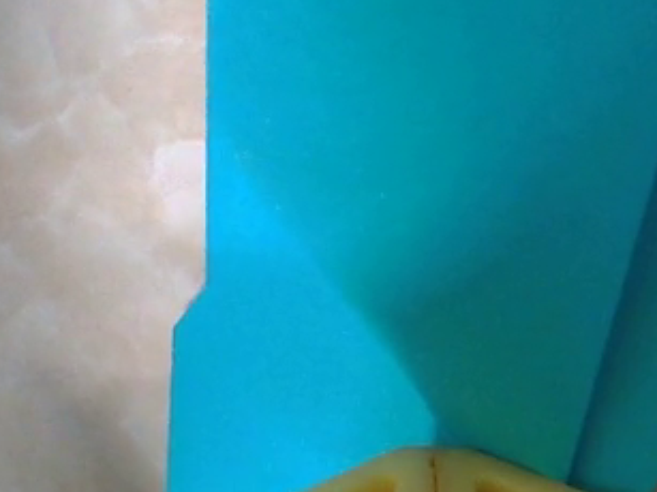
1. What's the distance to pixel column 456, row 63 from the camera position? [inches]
Approximately 3.1 inches.
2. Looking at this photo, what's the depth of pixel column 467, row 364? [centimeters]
It's roughly 8.7 centimeters from the lens.
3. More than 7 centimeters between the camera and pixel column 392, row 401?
Yes.
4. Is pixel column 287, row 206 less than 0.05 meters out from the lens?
No.
